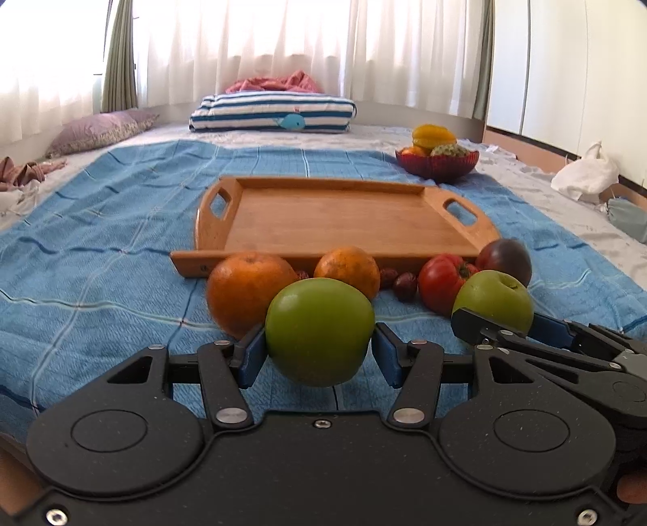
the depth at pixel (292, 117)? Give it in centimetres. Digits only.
117.1
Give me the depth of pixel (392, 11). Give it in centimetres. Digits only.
137.0
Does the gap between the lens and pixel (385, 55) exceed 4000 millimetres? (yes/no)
No
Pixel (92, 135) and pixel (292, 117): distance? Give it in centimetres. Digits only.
91.8
